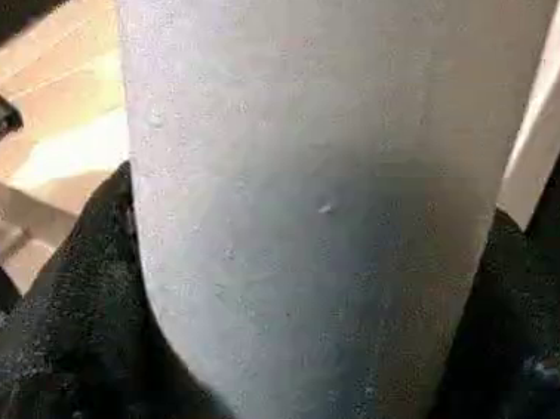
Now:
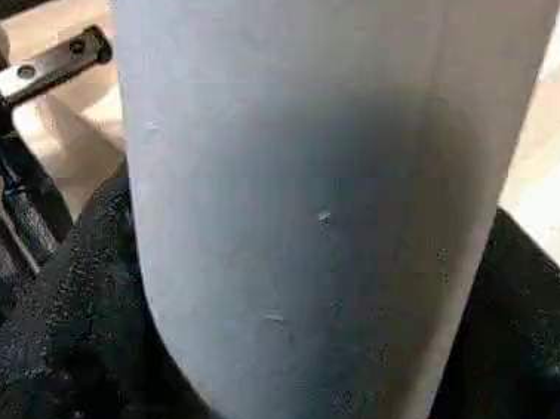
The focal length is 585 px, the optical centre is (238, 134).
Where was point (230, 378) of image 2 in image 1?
moved
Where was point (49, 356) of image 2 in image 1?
on the gripper
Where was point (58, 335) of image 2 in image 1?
on the gripper
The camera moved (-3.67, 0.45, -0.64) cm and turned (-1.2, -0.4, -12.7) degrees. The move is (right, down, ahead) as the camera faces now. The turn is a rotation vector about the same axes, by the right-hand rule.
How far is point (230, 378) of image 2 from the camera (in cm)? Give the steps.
Same point in image 1: it moved, so can't triangulate
Depth ~ 6.7 cm
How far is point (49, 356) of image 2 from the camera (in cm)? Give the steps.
Same point in image 1: it moves with the camera, so can't triangulate
Depth ~ 6.1 cm
